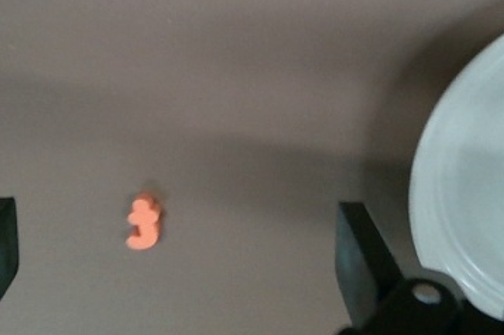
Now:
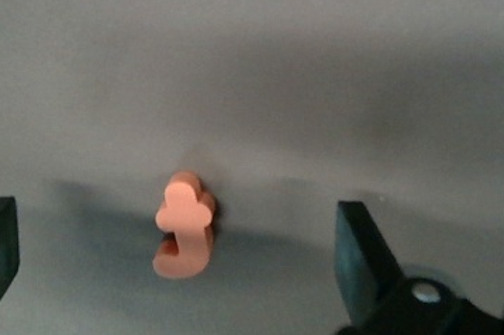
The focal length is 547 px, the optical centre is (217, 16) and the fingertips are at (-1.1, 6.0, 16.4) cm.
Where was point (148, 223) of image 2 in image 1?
[124, 219]
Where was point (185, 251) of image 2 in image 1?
[144, 234]
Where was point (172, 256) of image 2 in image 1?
[137, 237]
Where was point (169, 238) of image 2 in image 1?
[135, 228]
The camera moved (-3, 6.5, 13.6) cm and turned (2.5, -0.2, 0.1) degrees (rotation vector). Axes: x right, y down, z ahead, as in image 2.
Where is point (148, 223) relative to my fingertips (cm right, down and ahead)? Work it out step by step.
In image 1: (124, 219)
Lens distortion: small
Without the rotation = (124, 219) rotated by (-2.5, 0.2, -0.1) degrees = (125, 247)
Shift in y = 247 - 223 = 24 px
Pixels from centre = 247 - 16 = 231 px
Depth = (focal length * move down - pixels from centre * move ahead) / shift = (547 * 6.5 - 231 * 13.6) / 24 = (3555.5 - 3141.6) / 24 = 413.9 / 24 = 17.2 cm
Right of the camera = (x - centre x) * depth / focal length = (148 - 217) * 17.2 / 547 = -2.2 cm
Down from the camera = (y - centre y) * depth / focal length = (223 - 16) * 17.2 / 547 = 6.5 cm
Offset = (right, down, depth) - fingertips = (-2.2, 6.5, 17.2) - (-1.1, 6.0, 16.4) = (-1.1, 0.5, 0.8) cm
If I closed now, would that point be between the fingertips? maybe
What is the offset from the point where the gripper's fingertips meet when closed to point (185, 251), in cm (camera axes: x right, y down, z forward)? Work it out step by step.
In image 1: (144, 234)
Lens distortion: small
Without the rotation = (144, 234) rotated by (-2.5, 0.2, -0.1) degrees = (145, 262)
Shift in x = 145 - 185 = -40 px
Pixels from centre = 145 - 217 = -72 px
Depth = (focal length * move right - pixels from centre * move ahead) / shift = (547 * (-3) - (-72) * 13.6) / (-40) = (-1641 - (-979.2)) / (-40) = -661.8 / (-40) = 16.5 cm
Right of the camera = (x - centre x) * depth / focal length = (185 - 217) * 16.5 / 547 = -1.0 cm
Down from the camera = (y - centre y) * depth / focal length = (251 - 16) * 16.5 / 547 = 7.1 cm
Offset = (right, down, depth) - fingertips = (-1.0, 7.1, 16.5) - (-1.1, 6.0, 16.4) = (0.1, 1.1, 0.1) cm
If I closed now, would that point be between the fingertips? maybe
